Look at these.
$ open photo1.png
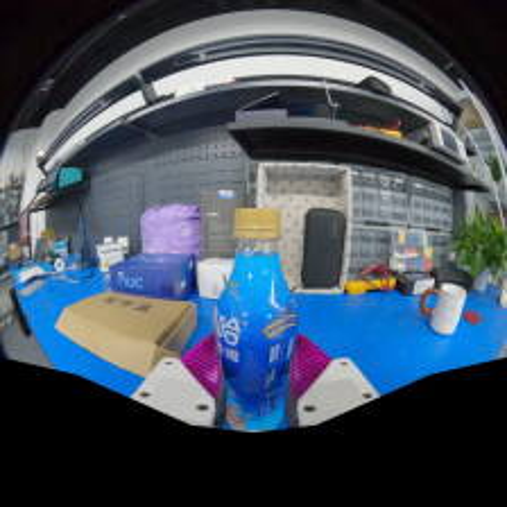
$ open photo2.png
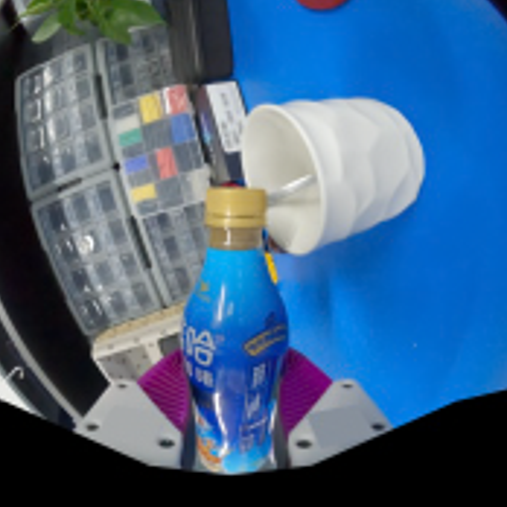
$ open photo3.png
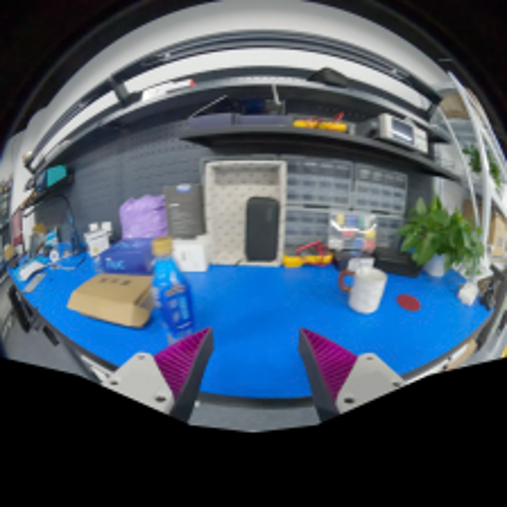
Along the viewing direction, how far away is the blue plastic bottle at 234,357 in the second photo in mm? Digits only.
94
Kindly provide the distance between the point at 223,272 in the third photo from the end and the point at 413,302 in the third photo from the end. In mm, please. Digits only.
534
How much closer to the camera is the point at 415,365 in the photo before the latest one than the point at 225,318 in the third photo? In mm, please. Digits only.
242
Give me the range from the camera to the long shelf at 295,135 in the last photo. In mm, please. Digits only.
512
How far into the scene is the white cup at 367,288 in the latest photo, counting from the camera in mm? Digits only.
390
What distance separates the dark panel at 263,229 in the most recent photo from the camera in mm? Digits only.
640
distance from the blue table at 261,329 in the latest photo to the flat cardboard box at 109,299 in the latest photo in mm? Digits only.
359
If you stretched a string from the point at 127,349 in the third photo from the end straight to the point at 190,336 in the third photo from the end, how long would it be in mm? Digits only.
141
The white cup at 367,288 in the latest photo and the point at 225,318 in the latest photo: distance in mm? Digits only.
333
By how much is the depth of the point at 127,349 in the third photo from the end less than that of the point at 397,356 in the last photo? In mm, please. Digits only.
68
